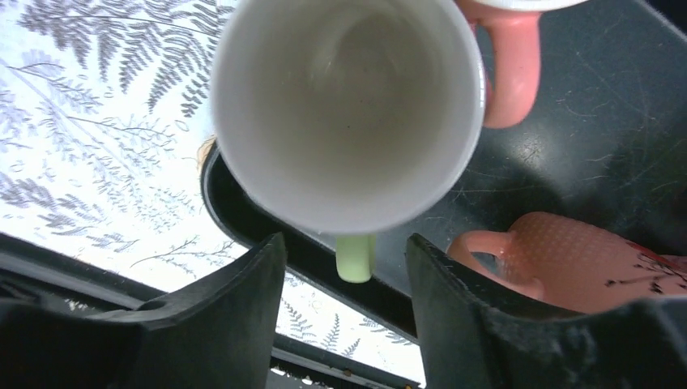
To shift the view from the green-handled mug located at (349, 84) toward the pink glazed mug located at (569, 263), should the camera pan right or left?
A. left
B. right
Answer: B. right
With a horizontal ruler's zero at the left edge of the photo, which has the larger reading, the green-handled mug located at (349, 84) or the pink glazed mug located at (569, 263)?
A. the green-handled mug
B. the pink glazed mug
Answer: B. the pink glazed mug
